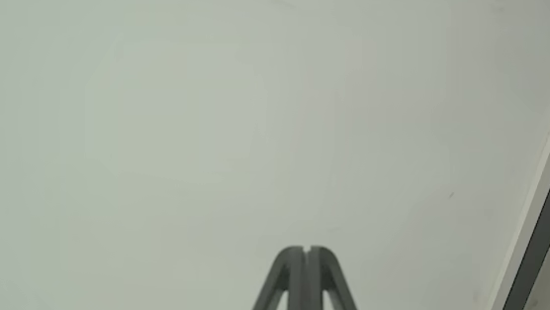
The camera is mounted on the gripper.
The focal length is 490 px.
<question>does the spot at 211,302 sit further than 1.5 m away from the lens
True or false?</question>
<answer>False.</answer>
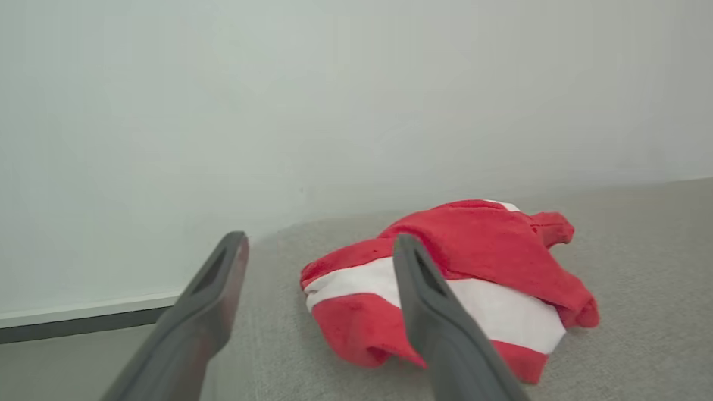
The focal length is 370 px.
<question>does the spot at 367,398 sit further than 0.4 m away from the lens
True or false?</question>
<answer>False.</answer>
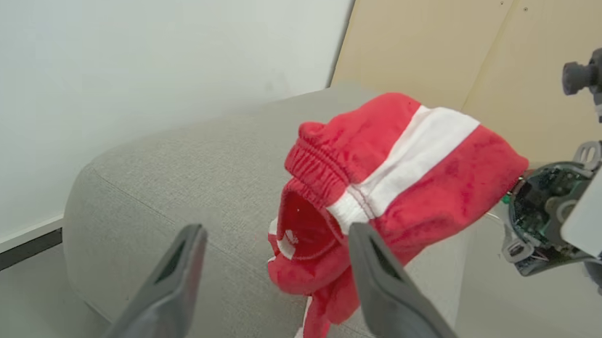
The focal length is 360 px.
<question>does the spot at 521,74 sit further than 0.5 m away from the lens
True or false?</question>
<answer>True.</answer>
